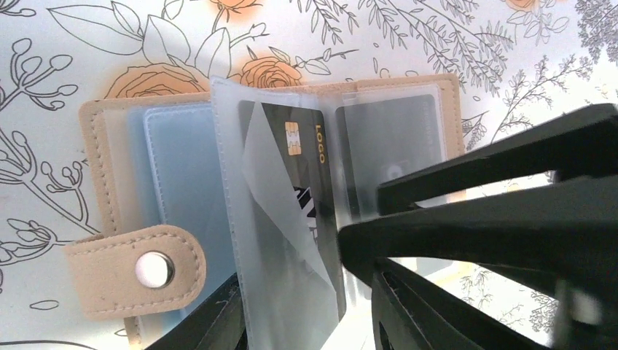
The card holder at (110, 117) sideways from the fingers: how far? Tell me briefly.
From here, 6.7 centimeters to the left.
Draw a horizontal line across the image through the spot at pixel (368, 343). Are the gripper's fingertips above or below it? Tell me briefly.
The gripper's fingertips appear above the spot at pixel (368, 343) in the image.
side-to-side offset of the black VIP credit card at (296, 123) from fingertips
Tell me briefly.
Just about 0.7 centimeters to the left.
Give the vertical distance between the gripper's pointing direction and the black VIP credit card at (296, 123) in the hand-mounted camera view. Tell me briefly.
A correction of 4.1 centimeters up.
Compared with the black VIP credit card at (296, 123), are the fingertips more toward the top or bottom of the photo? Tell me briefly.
The fingertips are nearer the bottom of the photo than the black VIP credit card at (296, 123).
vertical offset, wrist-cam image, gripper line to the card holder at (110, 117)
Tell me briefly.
Looks like 4.5 centimeters up.
